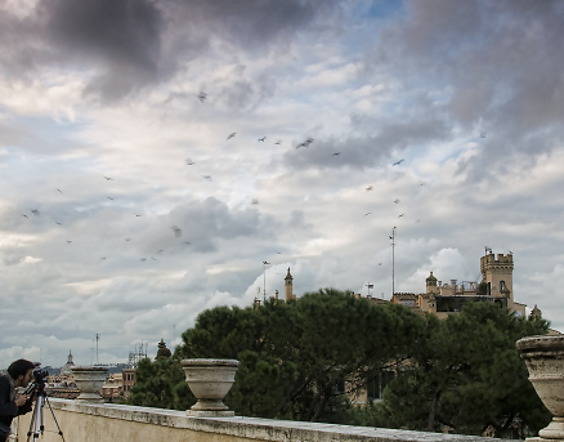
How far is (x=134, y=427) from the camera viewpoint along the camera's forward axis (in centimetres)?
670

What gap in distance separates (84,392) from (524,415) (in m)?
11.4

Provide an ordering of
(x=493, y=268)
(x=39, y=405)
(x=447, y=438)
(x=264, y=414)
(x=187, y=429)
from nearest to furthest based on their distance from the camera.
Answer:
1. (x=447, y=438)
2. (x=187, y=429)
3. (x=39, y=405)
4. (x=264, y=414)
5. (x=493, y=268)

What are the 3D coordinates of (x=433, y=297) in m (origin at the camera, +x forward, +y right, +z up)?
(53.29, 11.46, -5.78)

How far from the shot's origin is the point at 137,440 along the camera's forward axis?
659cm

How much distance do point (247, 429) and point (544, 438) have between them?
2330 millimetres

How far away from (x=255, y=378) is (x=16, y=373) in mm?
9406

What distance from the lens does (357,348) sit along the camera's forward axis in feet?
57.4

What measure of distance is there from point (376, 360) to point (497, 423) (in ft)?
10.9

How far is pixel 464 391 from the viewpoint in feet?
53.9

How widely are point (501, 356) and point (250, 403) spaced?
5.92 meters

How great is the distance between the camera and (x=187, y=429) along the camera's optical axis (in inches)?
216

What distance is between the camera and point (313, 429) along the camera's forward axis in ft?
12.6

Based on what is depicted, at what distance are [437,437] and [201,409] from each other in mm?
2720

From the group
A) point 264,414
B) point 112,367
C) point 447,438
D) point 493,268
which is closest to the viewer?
point 447,438

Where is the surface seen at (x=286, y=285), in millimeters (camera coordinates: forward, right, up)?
(53910, 362, -4935)

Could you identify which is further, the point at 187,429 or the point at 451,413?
the point at 451,413

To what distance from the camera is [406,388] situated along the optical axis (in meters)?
17.5

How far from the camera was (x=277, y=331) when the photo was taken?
18.0m

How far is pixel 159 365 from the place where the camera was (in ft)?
62.6

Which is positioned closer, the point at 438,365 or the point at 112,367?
the point at 112,367

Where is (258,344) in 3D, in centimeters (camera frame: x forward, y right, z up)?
(1792, -60, -315)

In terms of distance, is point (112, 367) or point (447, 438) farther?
point (112, 367)
